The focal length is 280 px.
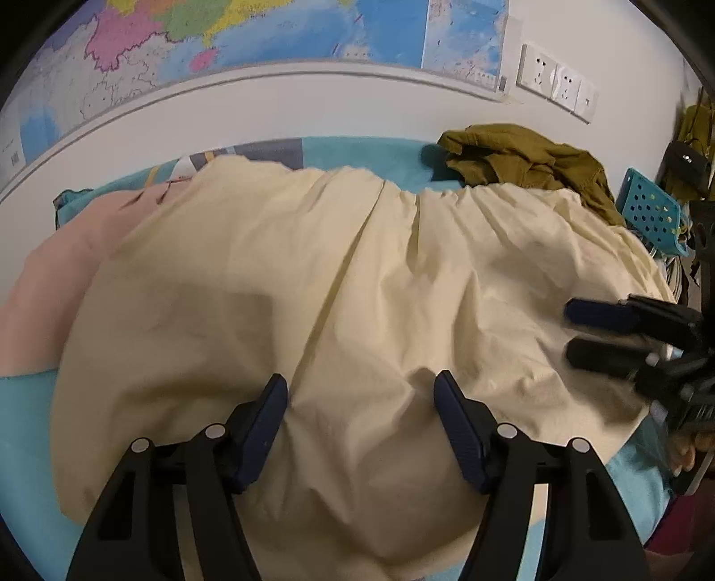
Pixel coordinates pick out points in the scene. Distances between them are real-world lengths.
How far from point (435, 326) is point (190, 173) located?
1.087 feet

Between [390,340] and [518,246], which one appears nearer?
[390,340]

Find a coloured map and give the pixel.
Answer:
[250,31]

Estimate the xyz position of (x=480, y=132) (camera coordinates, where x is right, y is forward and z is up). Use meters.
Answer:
(0.163, 0.292, 0.228)

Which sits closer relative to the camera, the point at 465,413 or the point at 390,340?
the point at 465,413

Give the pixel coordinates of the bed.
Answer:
(27, 469)

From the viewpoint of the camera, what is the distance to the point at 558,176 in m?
0.31

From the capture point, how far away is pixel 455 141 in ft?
1.00

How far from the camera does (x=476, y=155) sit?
30.9cm

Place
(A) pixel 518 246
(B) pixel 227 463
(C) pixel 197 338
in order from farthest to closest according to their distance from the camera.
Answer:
(A) pixel 518 246 > (C) pixel 197 338 > (B) pixel 227 463

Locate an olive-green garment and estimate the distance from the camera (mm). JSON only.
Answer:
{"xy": [527, 165], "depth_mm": 280}

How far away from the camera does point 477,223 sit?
192mm

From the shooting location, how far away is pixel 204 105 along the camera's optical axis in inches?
9.34

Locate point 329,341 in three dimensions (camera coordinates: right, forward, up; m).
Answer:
(-0.012, 0.116, -0.017)

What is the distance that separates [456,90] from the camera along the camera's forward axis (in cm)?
29.6

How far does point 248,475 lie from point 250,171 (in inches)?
7.16

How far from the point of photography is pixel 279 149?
0.999 feet

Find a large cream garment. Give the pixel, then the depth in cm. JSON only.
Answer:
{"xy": [339, 277], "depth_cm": 14.1}

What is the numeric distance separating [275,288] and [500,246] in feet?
0.50

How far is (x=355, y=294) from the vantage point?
132 millimetres

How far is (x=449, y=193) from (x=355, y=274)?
0.14 m

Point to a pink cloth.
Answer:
(53, 286)
